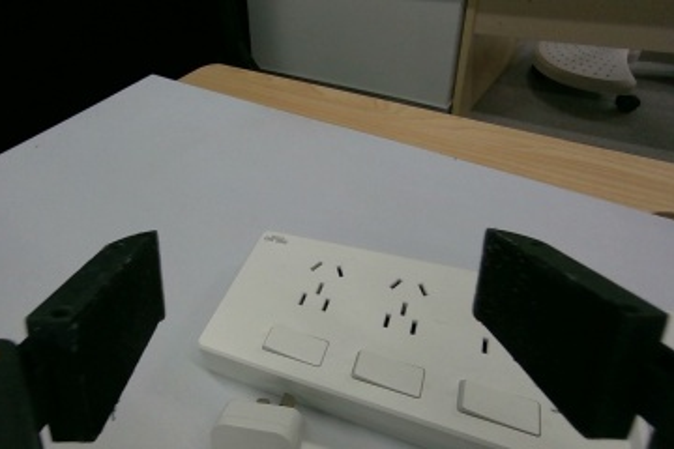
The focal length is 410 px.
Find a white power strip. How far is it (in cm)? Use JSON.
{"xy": [343, 328], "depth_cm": 19.6}
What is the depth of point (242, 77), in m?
0.540
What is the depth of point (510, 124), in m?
1.385
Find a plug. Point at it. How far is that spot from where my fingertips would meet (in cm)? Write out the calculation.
Where the fingertips would meet: at (316, 247), depth ≈ 11.2 cm
Plug: at (259, 425), depth ≈ 15.7 cm
Forward = object depth − fingertip depth = 15.7 − 11.2 = 4.5 cm
Right of the fingertips ≈ -1.8 cm
Down from the fingertips ≈ 7.1 cm
Total distance = √(forward² + right² + down²) = √(4.5² + (-1.8)² + 7.1²) = 8.6 cm
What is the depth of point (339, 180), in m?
0.320
